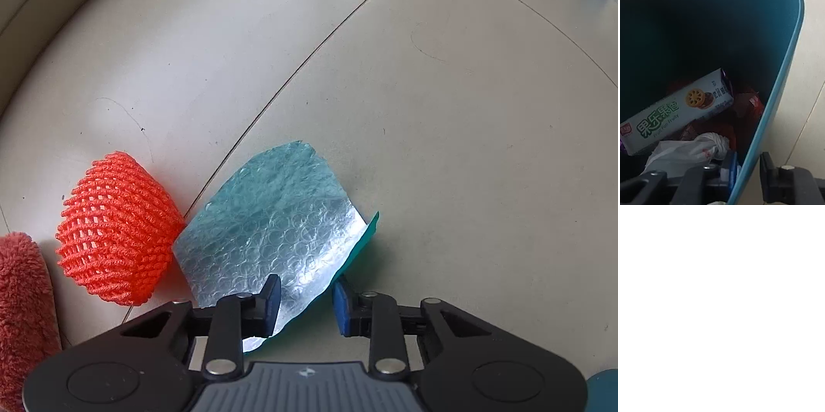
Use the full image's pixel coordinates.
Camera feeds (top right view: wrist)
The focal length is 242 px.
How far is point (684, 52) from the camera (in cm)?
31.4
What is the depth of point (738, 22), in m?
0.202
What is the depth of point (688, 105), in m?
0.310
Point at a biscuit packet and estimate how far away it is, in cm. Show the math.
Pixel: (676, 111)
Opposite edges: (665, 97), (682, 127)
Size in the image = √((682 − 665)² + (127 − 97)²) = 34 px
Physical size ≈ 4.5 cm
Distance = focal length × physical size / size in the image = 242 × 4.5 / 34 = 32.0 cm
